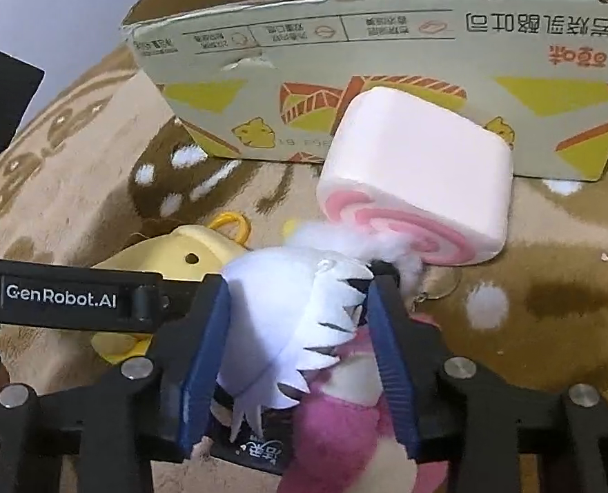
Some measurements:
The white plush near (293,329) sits 116 mm from the camera.
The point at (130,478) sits 53 mm from the camera.
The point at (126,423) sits 64 mm from the camera.
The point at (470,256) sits 171 mm from the camera.
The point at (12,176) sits 391 mm from the camera.
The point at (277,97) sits 199 mm from the camera.
